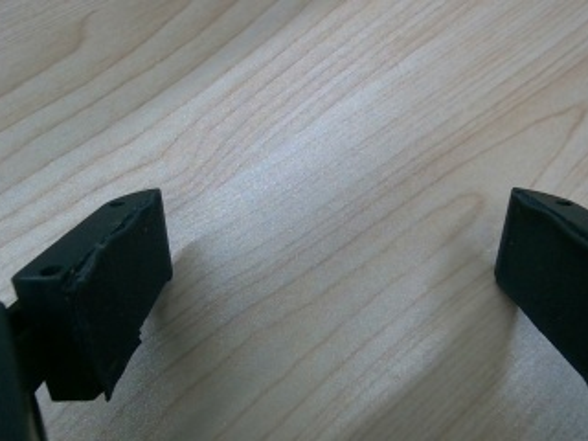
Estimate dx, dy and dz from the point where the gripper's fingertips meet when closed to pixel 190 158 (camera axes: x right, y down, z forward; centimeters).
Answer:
(-4.3, -2.0, 0.3)

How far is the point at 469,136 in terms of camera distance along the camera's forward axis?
0.384ft

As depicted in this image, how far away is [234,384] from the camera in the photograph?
91 mm

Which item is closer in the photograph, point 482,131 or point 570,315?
point 570,315

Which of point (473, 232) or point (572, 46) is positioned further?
point (572, 46)

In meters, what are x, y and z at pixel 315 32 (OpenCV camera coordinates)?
(0.007, -0.063, 0.133)

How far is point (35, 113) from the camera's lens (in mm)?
121

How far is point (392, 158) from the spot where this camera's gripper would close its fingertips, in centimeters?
2.5

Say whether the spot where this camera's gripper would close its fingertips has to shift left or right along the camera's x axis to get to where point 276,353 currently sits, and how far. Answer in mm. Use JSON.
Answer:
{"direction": "left", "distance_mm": 18}

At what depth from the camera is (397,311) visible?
97 millimetres

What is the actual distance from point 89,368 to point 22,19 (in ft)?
0.427

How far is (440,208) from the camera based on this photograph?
108 mm

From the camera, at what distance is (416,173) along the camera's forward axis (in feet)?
0.368

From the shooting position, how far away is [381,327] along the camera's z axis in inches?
3.77

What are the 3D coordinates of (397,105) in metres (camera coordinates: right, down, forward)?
(0.032, -0.035, 0.121)

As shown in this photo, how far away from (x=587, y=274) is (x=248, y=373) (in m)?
0.072

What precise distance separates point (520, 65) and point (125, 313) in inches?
5.37

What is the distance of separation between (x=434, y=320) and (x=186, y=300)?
6.1cm

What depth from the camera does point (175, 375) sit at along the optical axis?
0.092m

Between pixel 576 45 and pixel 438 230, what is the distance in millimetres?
88

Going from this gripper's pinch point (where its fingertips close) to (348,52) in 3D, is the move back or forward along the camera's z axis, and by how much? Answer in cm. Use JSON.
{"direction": "forward", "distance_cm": 1.8}

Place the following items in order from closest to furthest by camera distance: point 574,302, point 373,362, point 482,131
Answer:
1. point 574,302
2. point 373,362
3. point 482,131

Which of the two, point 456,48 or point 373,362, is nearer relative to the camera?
point 373,362

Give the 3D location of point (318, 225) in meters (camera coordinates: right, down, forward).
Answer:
(0.007, 0.001, 0.106)

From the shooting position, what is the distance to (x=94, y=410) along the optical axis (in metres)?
0.089

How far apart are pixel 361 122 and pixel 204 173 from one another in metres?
0.048

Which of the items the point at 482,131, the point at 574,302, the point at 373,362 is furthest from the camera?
the point at 482,131
